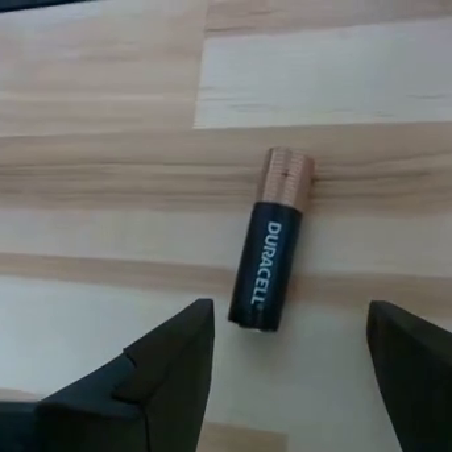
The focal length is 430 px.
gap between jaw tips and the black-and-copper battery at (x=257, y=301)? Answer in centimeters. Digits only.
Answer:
1.0
